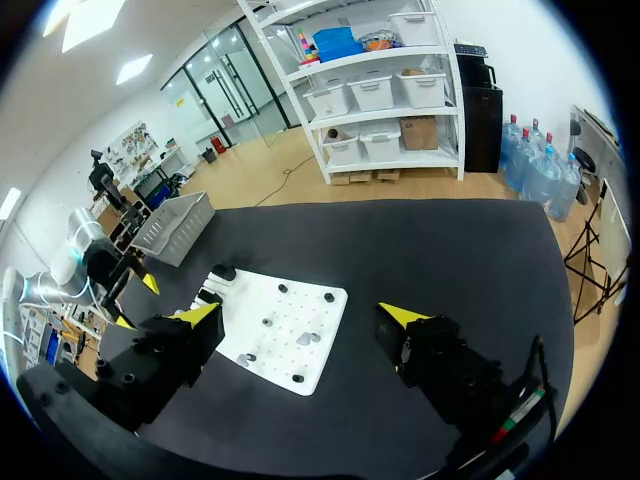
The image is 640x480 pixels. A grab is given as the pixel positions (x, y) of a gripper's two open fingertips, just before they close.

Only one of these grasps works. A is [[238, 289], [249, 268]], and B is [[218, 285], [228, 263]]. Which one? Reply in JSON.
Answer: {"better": "B", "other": "misses"}

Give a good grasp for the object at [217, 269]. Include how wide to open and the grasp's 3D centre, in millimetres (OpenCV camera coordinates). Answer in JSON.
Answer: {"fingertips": [[224, 261], [229, 290]], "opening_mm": 81, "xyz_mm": [-158, 82, 390]}

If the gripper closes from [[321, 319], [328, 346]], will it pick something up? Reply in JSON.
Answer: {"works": false, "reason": "misses"}

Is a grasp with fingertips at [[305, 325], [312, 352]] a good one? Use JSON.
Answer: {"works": true}

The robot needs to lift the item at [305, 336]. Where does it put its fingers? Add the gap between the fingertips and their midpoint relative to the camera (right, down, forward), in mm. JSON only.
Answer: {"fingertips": [[304, 328], [312, 348]], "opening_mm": 31, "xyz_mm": [2, 138, 255]}

